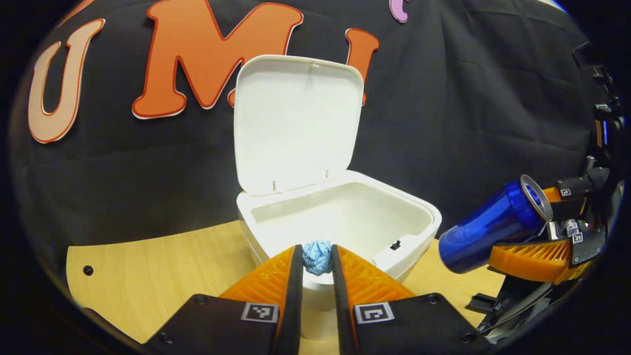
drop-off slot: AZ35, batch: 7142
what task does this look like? Putting trash in a bin.
Measure the straight-line distance from the wooden table seen at x=161, y=272 to the black cloth wall seen at x=483, y=104. No need to be exact. 126cm
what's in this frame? A gripper holds a small light blue item by an open white bin on a wooden table, with a second gripper holding a can at the right and big letters on a black cloth behind.
Am I right that the black cloth wall seen at x=483, y=104 is closer to the camera than the point at x=179, y=183, or not? no
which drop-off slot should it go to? It should go to slot AZ35.
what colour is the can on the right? The can is blue.
